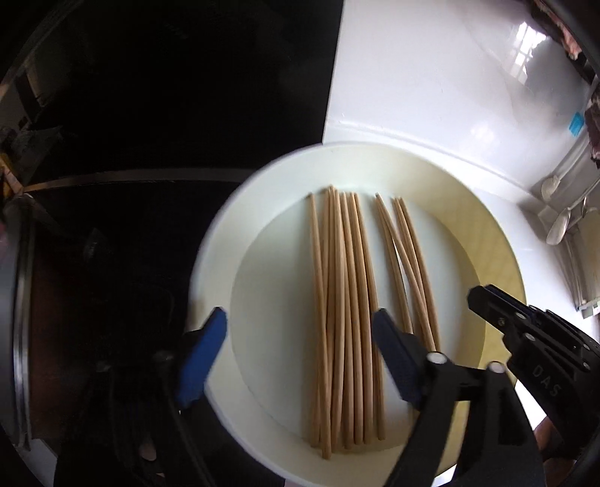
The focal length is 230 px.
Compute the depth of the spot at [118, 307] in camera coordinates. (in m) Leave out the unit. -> 0.157
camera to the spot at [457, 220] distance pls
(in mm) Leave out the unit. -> 212
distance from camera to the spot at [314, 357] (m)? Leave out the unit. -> 0.164
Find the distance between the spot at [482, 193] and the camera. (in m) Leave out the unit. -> 0.305
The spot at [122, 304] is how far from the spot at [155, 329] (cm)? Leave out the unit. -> 3.9
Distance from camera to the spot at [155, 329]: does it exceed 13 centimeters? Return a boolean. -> True
